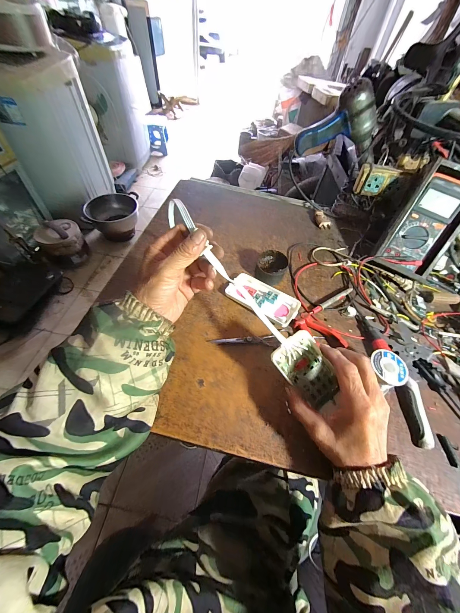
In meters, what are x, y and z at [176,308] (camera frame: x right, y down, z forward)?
(-0.069, 0.002, 0.310)

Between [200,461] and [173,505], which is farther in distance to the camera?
[200,461]

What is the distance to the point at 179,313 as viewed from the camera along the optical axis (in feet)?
1.039

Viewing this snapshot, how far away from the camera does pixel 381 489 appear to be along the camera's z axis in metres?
0.241

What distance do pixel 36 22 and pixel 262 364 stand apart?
1919 mm

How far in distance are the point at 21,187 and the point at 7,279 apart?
0.574 m

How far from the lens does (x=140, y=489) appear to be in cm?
88.6

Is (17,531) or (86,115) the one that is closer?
(17,531)

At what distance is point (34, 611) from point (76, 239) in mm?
1479

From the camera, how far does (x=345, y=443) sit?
26.2cm

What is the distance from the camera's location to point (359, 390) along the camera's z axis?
255 mm

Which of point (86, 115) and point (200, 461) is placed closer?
point (200, 461)

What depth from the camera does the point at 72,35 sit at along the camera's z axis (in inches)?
56.92

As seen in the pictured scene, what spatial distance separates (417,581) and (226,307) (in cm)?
36.6

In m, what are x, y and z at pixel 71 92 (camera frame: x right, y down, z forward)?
(-0.829, -1.125, 1.263)

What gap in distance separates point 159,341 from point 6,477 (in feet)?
0.554

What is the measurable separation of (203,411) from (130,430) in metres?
0.092

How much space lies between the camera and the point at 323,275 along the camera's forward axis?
0.499 m

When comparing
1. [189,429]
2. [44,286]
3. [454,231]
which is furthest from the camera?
[44,286]

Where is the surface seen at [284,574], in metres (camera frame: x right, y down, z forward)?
(0.083, 0.410, 0.368)

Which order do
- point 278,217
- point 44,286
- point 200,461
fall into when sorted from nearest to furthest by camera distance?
point 278,217 → point 200,461 → point 44,286

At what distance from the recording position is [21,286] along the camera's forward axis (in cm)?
117.2

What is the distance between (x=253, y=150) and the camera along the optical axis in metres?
1.946
